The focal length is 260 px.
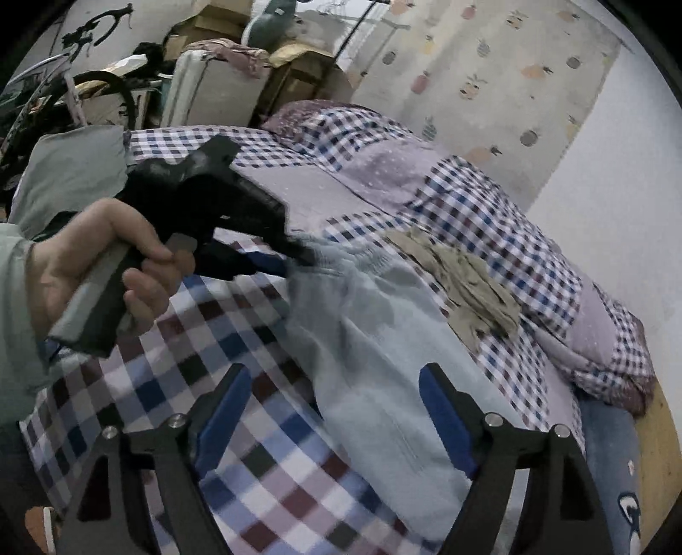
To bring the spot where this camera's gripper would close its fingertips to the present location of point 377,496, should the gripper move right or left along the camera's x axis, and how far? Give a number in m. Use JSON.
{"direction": "right", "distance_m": 0.039}

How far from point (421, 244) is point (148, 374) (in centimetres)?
62.1

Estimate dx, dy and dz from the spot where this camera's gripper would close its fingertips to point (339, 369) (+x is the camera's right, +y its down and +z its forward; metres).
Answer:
(0.003, 0.034, 0.123)

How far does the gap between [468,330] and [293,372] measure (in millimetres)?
387

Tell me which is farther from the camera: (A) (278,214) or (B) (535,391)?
(B) (535,391)

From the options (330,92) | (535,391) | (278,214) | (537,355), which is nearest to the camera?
(278,214)

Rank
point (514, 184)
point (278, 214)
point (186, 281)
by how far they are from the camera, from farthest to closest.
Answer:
point (514, 184)
point (186, 281)
point (278, 214)

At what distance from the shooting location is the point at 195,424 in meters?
0.072

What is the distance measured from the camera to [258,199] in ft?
0.562

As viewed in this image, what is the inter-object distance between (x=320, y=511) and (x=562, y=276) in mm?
884

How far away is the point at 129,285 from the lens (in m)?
0.121

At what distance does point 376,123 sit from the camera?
2.660 ft

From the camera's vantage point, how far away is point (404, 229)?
2.250 ft

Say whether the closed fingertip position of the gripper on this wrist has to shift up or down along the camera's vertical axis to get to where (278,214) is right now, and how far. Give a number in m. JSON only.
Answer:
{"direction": "up", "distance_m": 0.097}

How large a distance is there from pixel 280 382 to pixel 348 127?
832mm

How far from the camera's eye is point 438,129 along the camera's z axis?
3.332 ft

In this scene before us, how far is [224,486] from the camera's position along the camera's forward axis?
159 millimetres

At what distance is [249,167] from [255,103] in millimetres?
822

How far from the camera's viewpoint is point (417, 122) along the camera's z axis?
1056 mm

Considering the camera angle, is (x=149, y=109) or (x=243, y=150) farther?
(x=149, y=109)

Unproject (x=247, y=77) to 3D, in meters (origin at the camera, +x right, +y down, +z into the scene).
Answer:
(-0.405, -1.010, 0.852)

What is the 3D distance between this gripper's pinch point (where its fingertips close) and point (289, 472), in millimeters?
138

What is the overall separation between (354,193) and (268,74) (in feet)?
2.906

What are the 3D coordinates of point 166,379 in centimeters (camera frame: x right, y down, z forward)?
(-15.4, 7.5, 19.8)

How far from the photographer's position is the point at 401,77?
981 mm

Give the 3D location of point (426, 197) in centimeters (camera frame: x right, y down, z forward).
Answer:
(26.5, -29.0, 70.3)

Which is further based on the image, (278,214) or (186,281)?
(186,281)
